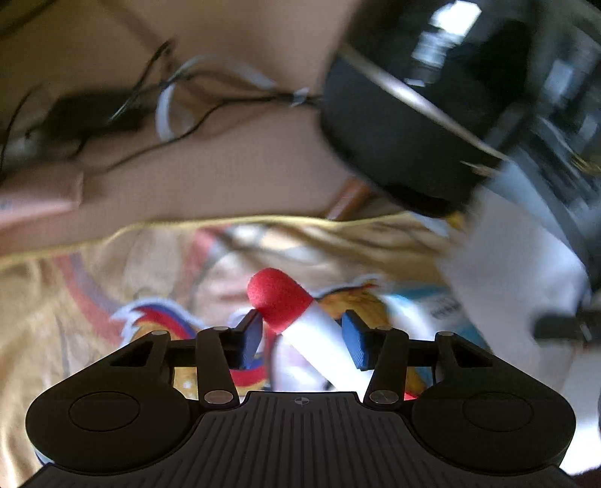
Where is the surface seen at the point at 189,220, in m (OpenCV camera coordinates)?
(-0.095, -0.023, 0.228)

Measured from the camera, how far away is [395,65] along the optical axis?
0.165 m

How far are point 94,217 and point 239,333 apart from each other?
191mm

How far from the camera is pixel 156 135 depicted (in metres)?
0.267

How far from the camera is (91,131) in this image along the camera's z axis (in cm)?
22.4

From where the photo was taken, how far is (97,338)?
0.149 m

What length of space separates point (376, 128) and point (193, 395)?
0.235 m

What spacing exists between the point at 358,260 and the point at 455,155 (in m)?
0.128

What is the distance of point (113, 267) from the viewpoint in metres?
0.178

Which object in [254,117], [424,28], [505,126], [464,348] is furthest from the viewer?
[254,117]

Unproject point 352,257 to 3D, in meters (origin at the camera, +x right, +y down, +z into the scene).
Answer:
(0.048, 0.009, 0.256)

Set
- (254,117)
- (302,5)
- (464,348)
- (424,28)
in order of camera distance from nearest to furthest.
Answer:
1. (464,348)
2. (424,28)
3. (302,5)
4. (254,117)

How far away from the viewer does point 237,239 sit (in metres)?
0.230

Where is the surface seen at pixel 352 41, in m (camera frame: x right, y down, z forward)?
(0.042, -0.164, 0.177)

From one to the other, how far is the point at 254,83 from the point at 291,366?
0.307m

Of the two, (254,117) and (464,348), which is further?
(254,117)

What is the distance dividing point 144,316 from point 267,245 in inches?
4.53

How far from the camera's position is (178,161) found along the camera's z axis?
0.259 metres

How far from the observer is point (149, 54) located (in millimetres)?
228

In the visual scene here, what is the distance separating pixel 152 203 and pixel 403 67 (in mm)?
233

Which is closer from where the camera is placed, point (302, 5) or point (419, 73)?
point (419, 73)

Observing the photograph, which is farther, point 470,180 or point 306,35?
point 306,35

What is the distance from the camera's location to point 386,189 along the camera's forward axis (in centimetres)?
24.3
